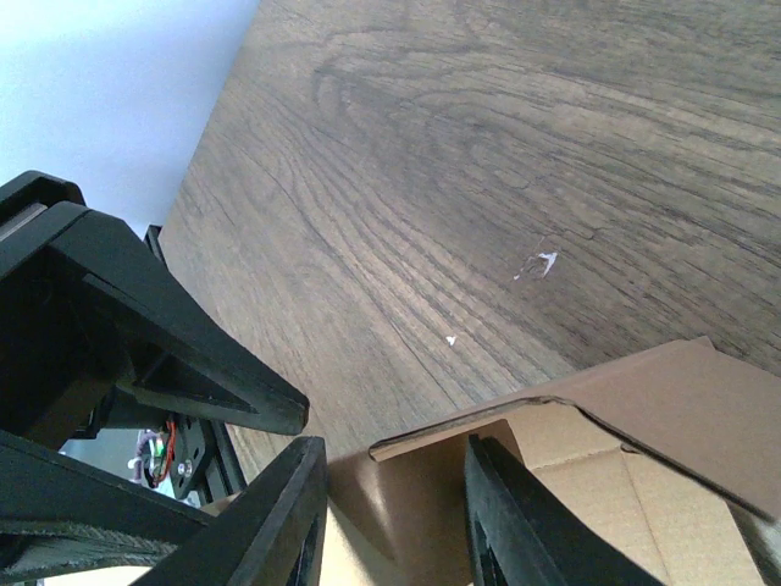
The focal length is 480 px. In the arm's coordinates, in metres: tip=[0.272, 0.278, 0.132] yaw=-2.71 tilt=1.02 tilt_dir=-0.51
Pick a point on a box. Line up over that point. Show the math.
Box: pixel (583, 434)
Where the gripper would land: (396, 464)
Error right in the image ≈ -0.013 m (as if seen from straight overhead; perspective puts the point's pixel right of the landing spot)
Error up in the image ≈ 0.009 m
Image right, in the arm's axes = (cos(yaw), sin(yaw)) = (cos(-2.71), sin(-2.71)) = (-0.908, -0.418)
Image up, in the arm's axes = (-sin(yaw), cos(yaw)) = (0.418, -0.908)
Move = error right × image right + error up × image up = -0.013 × (-0.908, -0.418) + 0.009 × (0.418, -0.908) = (0.016, -0.003) m
New position = tip + move = (0.272, 0.278) + (0.016, -0.003) = (0.288, 0.275) m
Distance to move = √(0.016² + (-0.003)²) = 0.016 m
Lined up already (within 0.02 m)? 0.016 < 0.02, so yes
